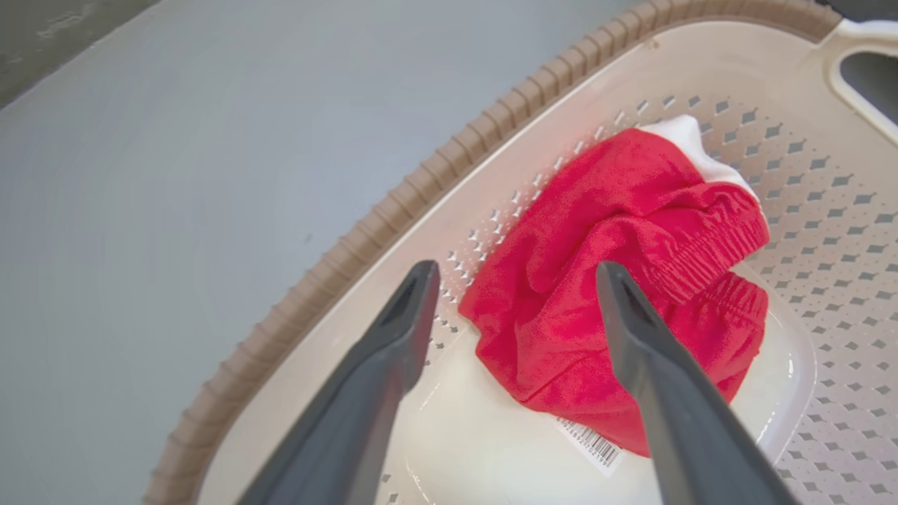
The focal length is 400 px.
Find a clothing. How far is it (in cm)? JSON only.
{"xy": [635, 241], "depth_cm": 15.2}
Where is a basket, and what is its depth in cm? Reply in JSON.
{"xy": [473, 147], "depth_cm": 12.0}
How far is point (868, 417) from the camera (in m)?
0.19
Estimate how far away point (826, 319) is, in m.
0.21
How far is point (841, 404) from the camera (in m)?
0.20
